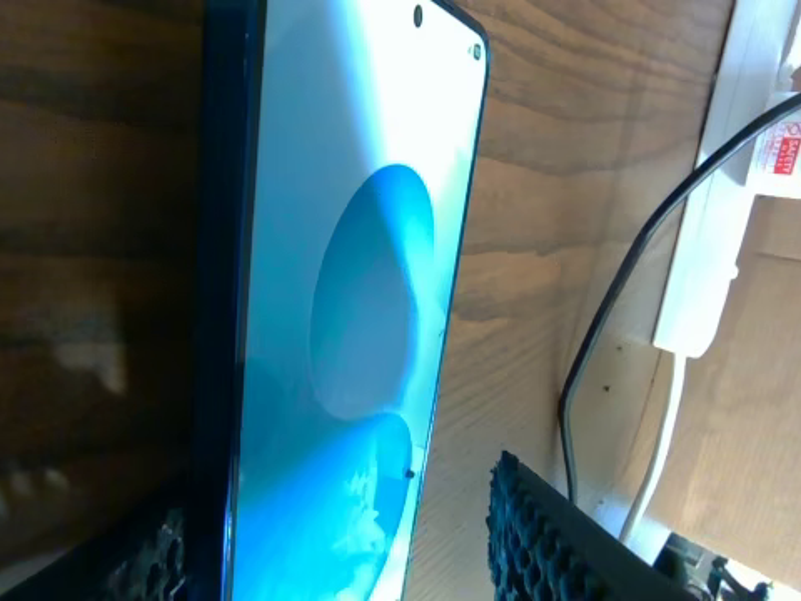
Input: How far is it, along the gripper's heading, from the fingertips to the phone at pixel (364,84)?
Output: 1.9 cm
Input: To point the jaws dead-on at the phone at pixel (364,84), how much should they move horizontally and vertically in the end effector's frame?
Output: right: 0.3 cm, up: 6.5 cm
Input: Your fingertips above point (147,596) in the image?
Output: yes
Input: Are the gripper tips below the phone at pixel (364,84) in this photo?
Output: yes
